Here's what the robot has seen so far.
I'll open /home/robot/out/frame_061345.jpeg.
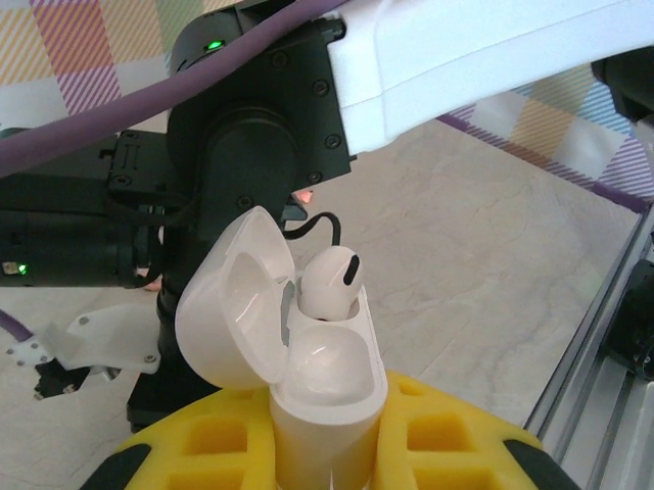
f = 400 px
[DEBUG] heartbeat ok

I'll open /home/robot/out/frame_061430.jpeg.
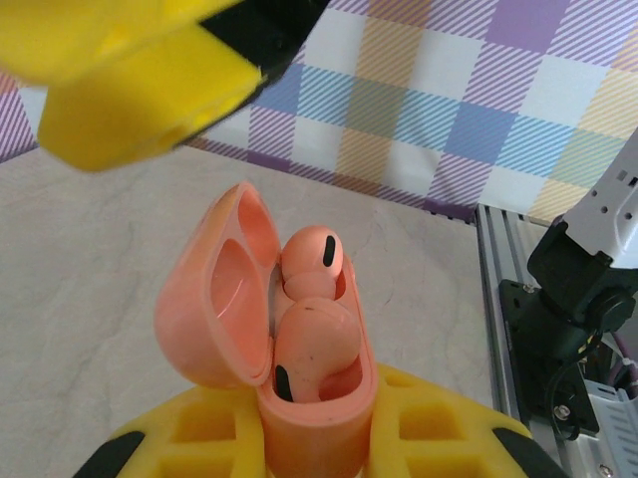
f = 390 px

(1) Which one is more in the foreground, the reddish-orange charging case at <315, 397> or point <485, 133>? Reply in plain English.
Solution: The reddish-orange charging case at <315, 397> is nearer.
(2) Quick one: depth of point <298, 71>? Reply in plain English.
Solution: 0.659 m from the camera.
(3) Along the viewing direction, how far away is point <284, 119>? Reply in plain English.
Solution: 0.713 m, roughly.
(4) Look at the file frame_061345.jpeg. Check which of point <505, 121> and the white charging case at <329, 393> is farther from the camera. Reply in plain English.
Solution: Point <505, 121>, I'd say.
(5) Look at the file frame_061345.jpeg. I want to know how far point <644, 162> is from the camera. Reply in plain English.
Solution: 0.664 m, roughly.
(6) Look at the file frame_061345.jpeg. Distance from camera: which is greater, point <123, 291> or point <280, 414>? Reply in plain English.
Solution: I think point <123, 291>.
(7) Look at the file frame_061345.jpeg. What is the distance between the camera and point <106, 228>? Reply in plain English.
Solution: Around 0.170 m.
